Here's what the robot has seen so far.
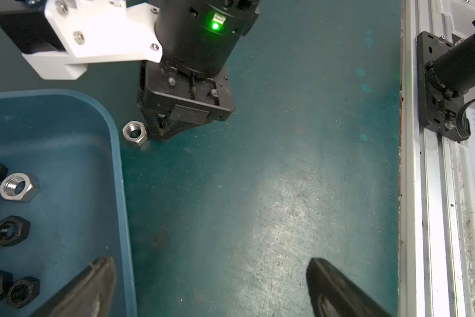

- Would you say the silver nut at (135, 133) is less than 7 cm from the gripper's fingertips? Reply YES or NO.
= NO.
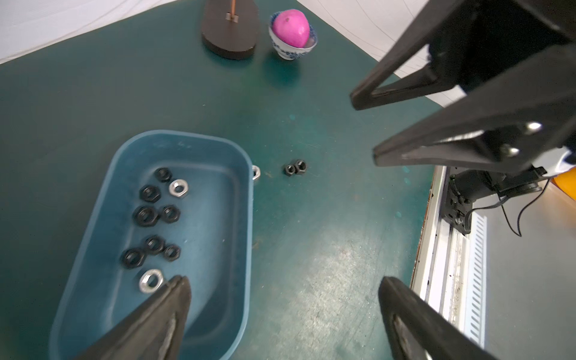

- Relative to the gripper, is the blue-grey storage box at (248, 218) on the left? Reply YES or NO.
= YES.
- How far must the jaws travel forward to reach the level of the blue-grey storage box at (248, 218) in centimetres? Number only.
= 13.7
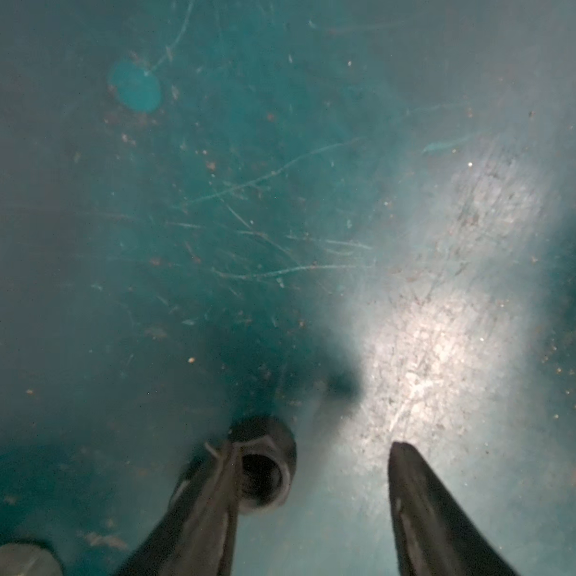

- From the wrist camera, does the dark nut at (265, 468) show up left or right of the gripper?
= left
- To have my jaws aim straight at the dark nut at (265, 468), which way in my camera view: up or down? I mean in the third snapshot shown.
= down
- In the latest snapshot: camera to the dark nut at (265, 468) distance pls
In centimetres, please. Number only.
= 10.4
